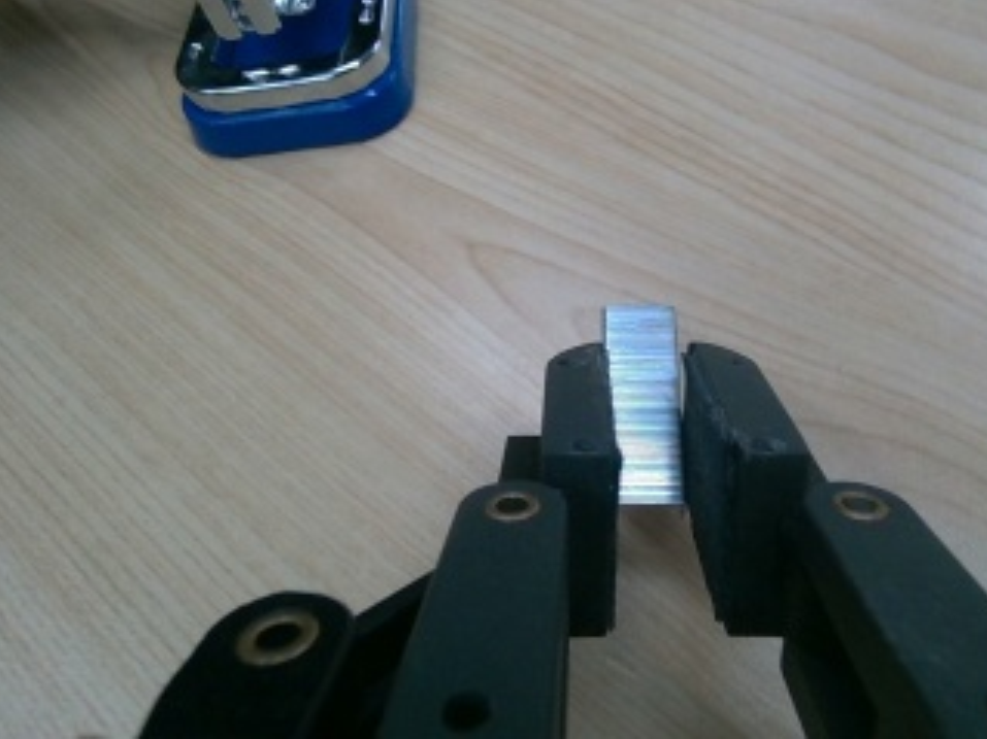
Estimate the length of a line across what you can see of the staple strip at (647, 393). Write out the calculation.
Physical size ≈ 2.9 cm
Edge pixels: (638, 304), (658, 501)
Size in pixels = √((658 - 638)² + (501 - 304)²) = 198 px
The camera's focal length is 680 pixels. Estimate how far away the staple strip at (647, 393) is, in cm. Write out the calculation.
Depth = focal length · physical size / size in pixels = 680 · 2.9 / 198 = 10.0 cm
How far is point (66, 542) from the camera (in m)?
0.12
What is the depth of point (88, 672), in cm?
11.1
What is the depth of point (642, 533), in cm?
11.6
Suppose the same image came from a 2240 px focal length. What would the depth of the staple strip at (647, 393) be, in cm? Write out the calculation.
Depth = focal length · physical size / size in pixels = 2240 · 2.9 / 198 = 32.8 cm
